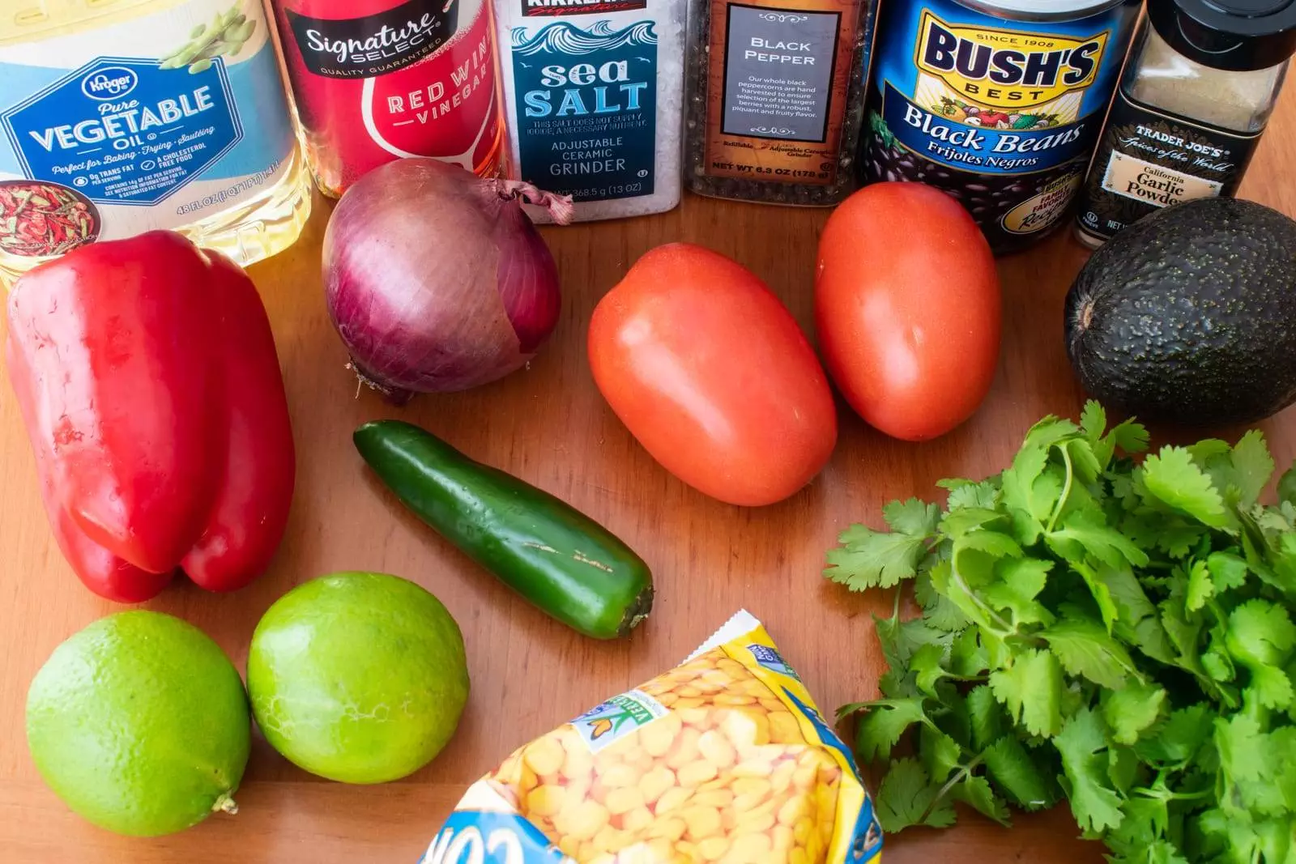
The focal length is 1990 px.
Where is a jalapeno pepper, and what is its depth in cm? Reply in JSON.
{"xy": [515, 531], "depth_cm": 52.2}
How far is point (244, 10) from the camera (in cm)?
53.5
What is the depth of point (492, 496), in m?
0.527
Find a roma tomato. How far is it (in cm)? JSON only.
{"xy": [712, 376], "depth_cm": 51.8}
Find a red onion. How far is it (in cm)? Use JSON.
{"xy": [438, 278], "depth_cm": 52.8}
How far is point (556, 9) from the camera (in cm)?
53.8
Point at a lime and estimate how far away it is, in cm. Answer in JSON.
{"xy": [139, 723], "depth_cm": 46.6}
